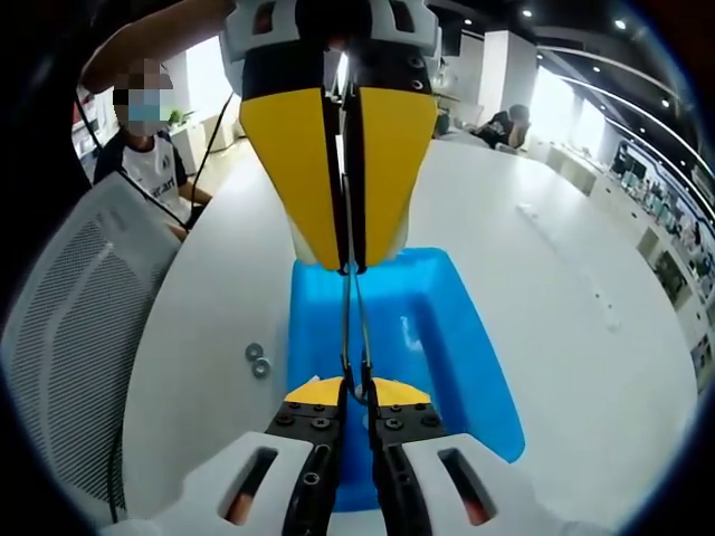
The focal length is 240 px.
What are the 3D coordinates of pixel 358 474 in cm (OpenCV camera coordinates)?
(-0.1, 12.7, 10.9)

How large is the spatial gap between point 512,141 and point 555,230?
187.2 centimetres

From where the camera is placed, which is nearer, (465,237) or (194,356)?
(194,356)

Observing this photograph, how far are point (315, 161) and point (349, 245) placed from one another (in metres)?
0.024

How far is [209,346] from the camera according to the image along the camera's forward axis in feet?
0.556

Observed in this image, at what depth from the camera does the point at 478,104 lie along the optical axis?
8.530ft

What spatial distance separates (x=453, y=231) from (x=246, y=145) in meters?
3.973

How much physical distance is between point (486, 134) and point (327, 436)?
7.823 feet

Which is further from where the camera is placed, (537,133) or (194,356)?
(537,133)

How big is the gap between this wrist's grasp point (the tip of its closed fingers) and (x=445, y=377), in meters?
0.070

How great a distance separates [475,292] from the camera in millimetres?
223

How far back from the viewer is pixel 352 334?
186 millimetres

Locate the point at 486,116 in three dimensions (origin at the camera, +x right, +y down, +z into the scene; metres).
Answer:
(1.855, -2.287, 2.527)

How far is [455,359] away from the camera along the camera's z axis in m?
0.158

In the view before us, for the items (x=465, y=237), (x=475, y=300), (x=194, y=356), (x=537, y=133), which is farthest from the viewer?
(x=537, y=133)

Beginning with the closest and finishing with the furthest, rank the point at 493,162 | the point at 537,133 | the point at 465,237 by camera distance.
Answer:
the point at 465,237
the point at 493,162
the point at 537,133

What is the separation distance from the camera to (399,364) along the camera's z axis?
168 mm

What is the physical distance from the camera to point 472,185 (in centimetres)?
41.6

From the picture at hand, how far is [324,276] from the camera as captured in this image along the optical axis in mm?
183

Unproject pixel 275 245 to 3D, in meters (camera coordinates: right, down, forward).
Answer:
(-0.099, -0.033, 0.265)

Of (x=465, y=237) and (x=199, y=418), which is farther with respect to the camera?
(x=465, y=237)

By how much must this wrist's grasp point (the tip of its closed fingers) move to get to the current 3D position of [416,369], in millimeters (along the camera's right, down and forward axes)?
(39, 11, 40)

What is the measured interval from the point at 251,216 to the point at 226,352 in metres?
0.212

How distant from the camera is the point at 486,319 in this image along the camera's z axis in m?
0.199

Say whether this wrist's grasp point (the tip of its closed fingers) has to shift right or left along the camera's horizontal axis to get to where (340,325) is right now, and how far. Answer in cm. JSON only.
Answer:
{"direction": "left", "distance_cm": 2.0}

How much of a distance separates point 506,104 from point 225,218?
4.097m

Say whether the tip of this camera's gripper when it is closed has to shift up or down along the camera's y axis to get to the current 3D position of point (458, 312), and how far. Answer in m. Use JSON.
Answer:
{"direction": "up", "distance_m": 0.033}
